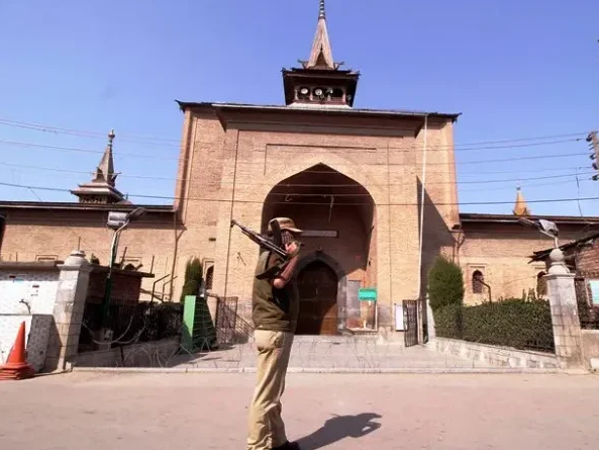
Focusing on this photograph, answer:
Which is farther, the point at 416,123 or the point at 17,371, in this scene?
the point at 416,123

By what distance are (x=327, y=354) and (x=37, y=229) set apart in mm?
17565

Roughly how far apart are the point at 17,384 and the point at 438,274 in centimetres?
1305

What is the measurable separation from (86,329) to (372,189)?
13.5 metres

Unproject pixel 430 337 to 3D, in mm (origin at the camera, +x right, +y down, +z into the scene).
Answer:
(4937, 4204, 14879)

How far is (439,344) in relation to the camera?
13709mm

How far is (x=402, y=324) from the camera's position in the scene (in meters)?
17.0

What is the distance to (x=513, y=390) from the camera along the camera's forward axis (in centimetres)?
549

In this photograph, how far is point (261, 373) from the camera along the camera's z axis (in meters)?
3.01

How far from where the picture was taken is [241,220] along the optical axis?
1823 cm

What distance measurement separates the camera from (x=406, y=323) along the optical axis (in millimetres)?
16013

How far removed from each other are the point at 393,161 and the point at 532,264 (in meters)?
9.48

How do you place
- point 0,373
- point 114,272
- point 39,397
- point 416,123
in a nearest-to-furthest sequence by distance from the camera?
point 39,397, point 0,373, point 114,272, point 416,123

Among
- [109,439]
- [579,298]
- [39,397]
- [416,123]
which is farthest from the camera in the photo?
[416,123]

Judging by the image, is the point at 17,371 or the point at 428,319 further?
the point at 428,319

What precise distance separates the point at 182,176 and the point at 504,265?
18.4 meters

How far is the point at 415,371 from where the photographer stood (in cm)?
735

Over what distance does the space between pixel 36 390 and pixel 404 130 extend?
18113 millimetres

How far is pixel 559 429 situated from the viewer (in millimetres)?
3637

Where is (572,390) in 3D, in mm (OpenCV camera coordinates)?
(3867, 2347, 5497)

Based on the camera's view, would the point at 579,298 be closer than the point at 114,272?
Yes

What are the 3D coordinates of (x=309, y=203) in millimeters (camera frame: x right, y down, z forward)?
(542, -1095, 20725)

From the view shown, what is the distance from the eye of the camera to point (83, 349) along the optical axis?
8.53m
